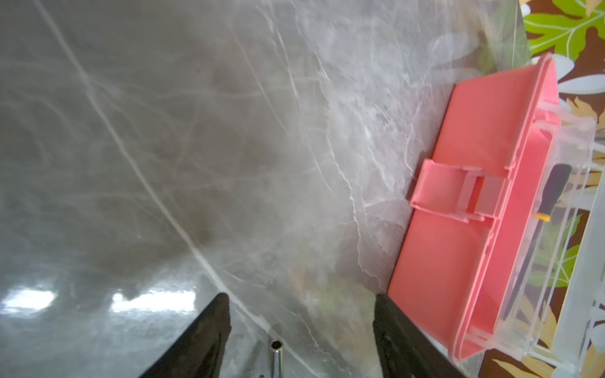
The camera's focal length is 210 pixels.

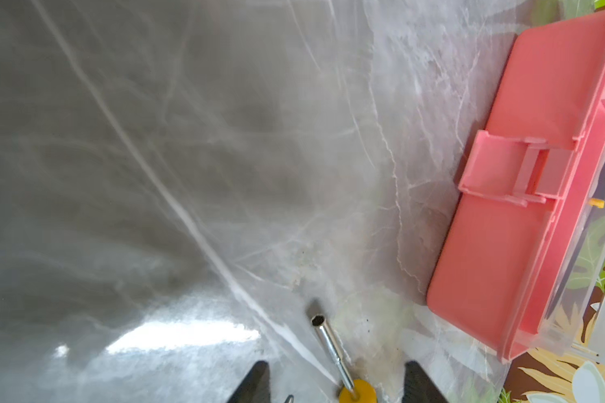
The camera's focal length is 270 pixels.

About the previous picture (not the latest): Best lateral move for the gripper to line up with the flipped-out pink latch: right.
